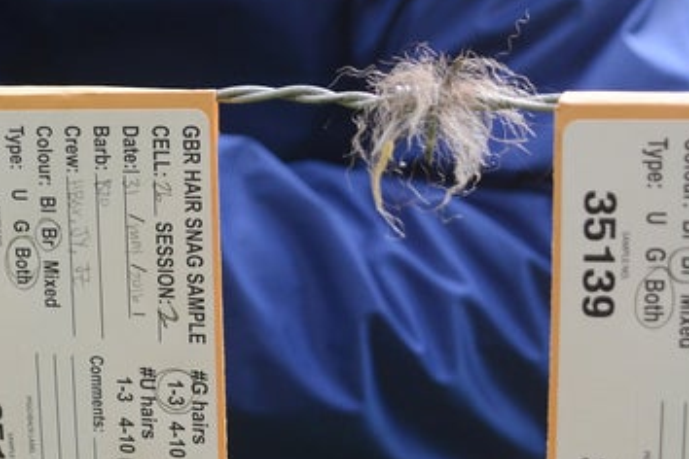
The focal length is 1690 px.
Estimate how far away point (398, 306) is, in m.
0.500
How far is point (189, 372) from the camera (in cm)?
42.3
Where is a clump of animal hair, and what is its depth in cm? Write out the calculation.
Position in the image: (440, 117)
Opposite edges: (351, 146), (534, 90)
Apparent size = √((534 - 351)² + (146 - 90)²) = 191 px
Physical size ≈ 4.8 cm
Distance = focal length · physical size / apparent size = 1690 · 4.8 / 191 = 42.5 cm
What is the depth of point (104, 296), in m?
0.427
